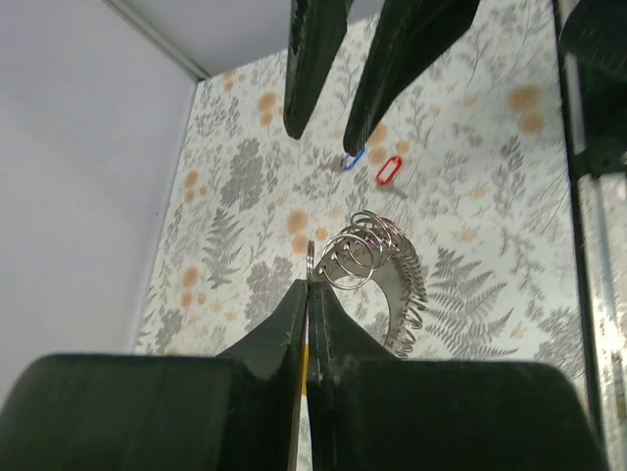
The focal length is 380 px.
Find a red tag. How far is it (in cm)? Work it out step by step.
Pixel: (393, 166)
Opposite edges: (379, 183), (400, 156)
Size in pixels = sqrt((400 - 379)^2 + (183 - 156)^2) = 34 px
Physical size ≈ 4.9 cm
Depth = focal length * physical size / size in pixels = 380 * 4.9 / 34 = 54.8 cm
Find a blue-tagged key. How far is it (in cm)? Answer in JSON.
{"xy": [349, 166], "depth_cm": 58.8}
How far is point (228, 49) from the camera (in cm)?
84.4
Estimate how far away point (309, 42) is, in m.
0.127
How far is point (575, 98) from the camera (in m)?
0.447
